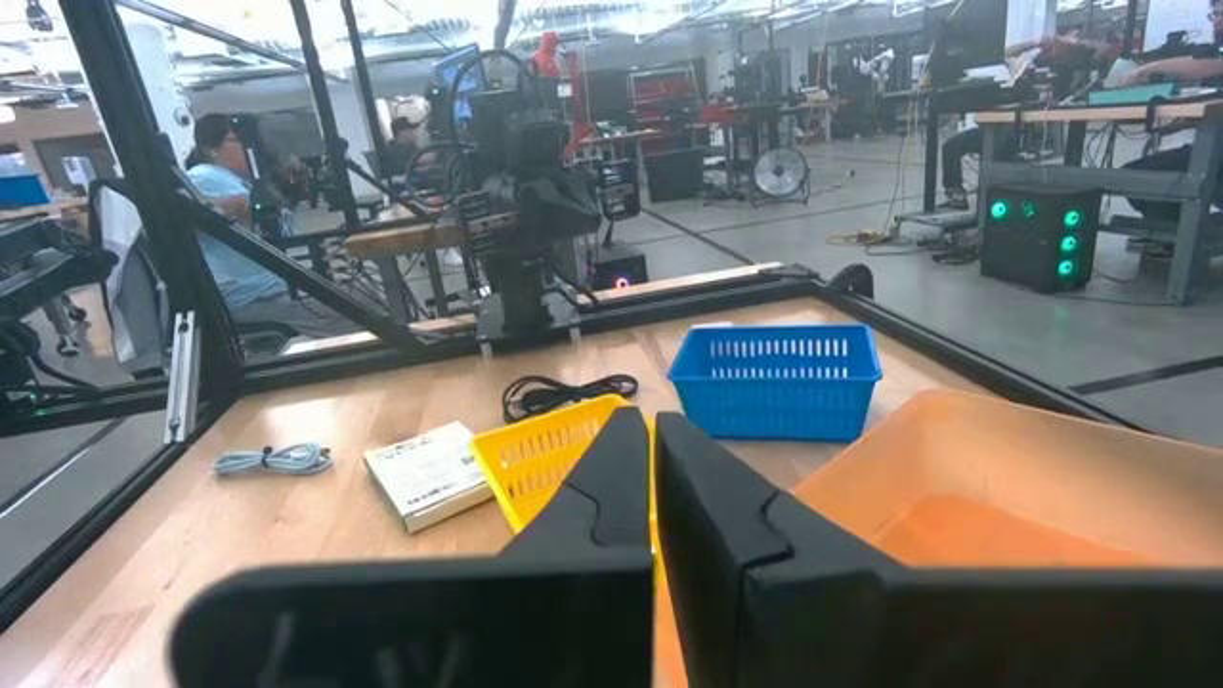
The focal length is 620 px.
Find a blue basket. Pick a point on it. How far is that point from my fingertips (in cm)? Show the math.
Where the fingertips would meet: pixel (670, 453), depth ≈ 10.9 cm
Blue basket: pixel (774, 383), depth ≈ 44.6 cm
Ahead = object depth - fingertip depth = 44.6 - 10.9 = 33.7 cm
Right of the fingertips ≈ 10.7 cm
Down from the fingertips ≈ 0.7 cm
Distance = √(ahead² + right² + down²) = √(33.7² + 10.7² + 0.7²) = 35.4 cm
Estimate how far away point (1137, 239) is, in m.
3.265
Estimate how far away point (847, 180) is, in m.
4.829
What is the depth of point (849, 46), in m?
4.374
